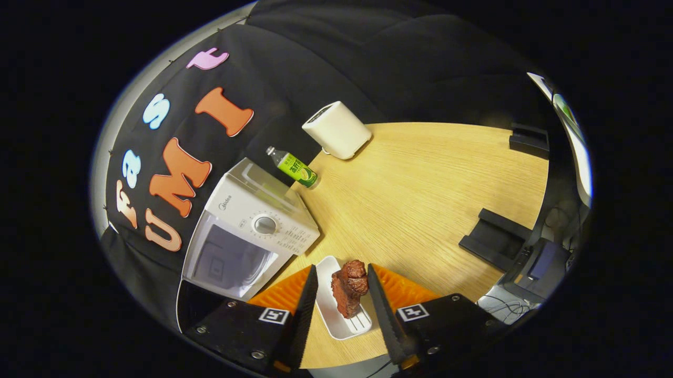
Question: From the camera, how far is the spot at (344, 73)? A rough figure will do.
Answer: About 68 cm.

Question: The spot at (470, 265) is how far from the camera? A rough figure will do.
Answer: Its depth is about 12 cm.

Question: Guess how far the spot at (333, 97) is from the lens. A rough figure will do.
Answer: 74 cm.

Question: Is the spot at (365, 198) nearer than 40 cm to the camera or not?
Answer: yes

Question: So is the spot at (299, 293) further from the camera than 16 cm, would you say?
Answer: no

